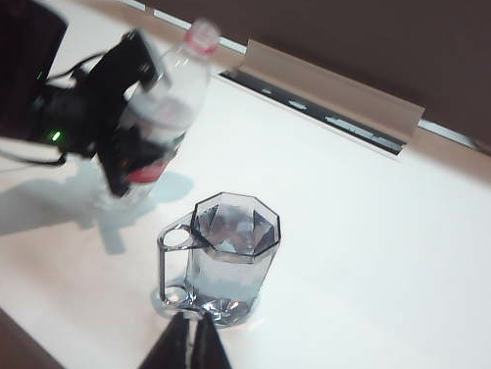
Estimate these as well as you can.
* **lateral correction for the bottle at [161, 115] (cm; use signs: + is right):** -7
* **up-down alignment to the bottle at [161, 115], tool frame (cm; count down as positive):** 10
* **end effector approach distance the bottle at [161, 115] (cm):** 31
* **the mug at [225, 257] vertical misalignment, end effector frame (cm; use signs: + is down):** 18
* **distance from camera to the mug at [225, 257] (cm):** 36
